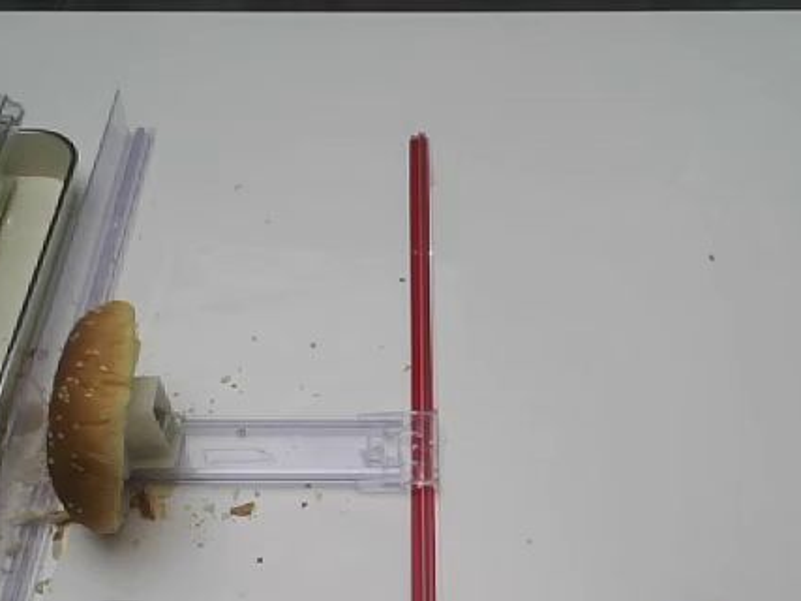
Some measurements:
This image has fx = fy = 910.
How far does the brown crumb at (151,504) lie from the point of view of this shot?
395 millimetres

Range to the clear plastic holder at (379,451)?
412 millimetres

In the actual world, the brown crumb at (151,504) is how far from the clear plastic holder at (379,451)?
102 millimetres

